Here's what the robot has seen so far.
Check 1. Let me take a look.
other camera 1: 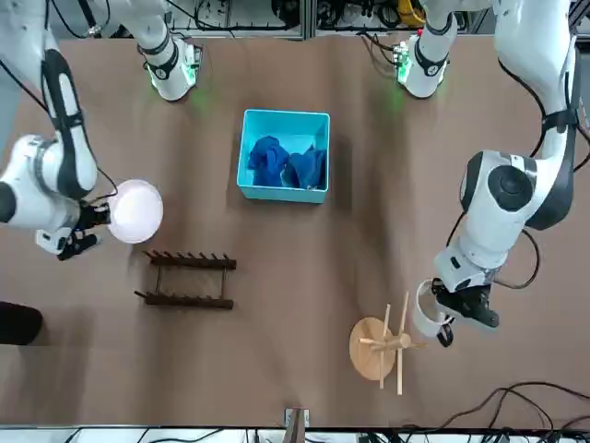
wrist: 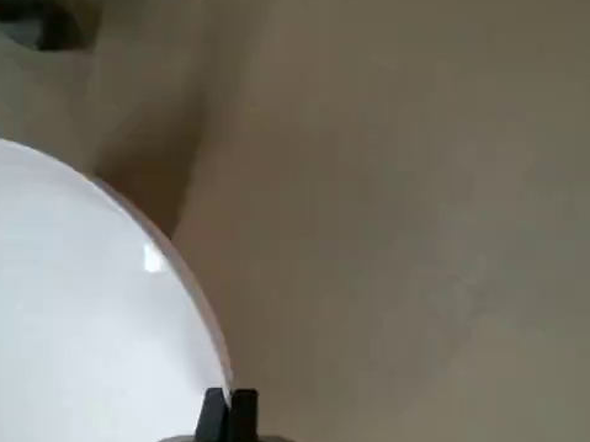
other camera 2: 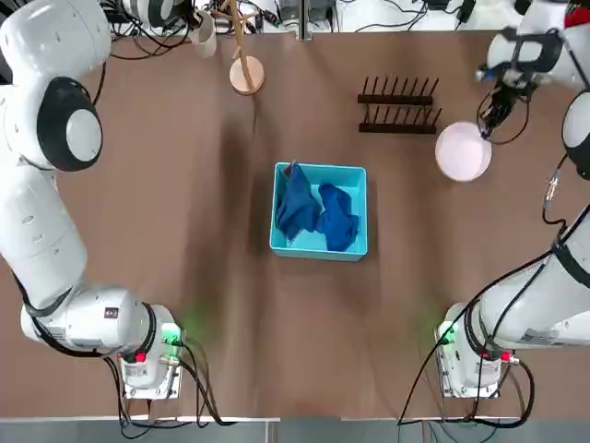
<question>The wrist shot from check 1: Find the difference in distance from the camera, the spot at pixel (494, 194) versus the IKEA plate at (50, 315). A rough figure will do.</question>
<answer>6 cm</answer>
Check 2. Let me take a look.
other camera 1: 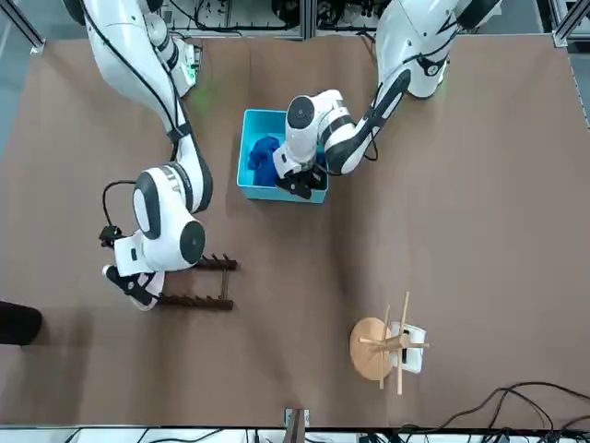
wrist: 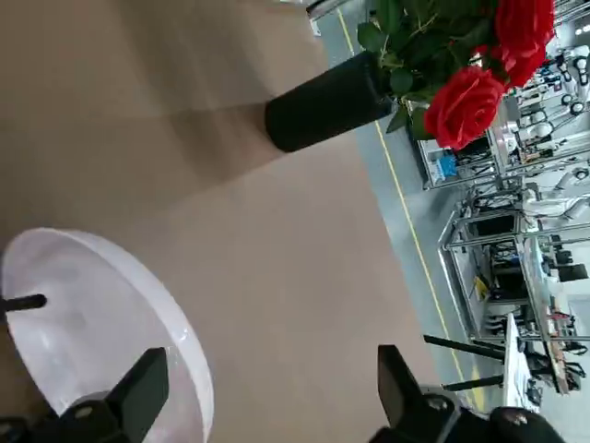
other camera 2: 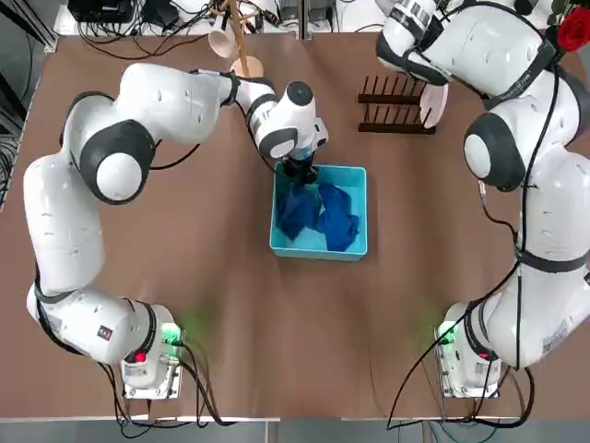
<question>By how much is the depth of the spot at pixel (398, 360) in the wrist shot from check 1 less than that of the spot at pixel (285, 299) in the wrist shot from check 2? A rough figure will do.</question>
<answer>27 cm</answer>
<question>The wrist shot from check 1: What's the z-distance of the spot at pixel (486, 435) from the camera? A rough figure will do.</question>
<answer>29 cm</answer>
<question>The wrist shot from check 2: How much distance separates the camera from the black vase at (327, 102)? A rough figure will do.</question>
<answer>51 cm</answer>
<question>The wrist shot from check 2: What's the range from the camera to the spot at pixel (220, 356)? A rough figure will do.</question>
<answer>43 cm</answer>
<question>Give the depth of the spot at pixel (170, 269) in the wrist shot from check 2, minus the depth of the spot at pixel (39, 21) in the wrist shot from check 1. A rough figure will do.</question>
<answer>18 cm</answer>
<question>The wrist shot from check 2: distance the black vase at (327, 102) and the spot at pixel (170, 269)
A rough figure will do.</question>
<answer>31 cm</answer>
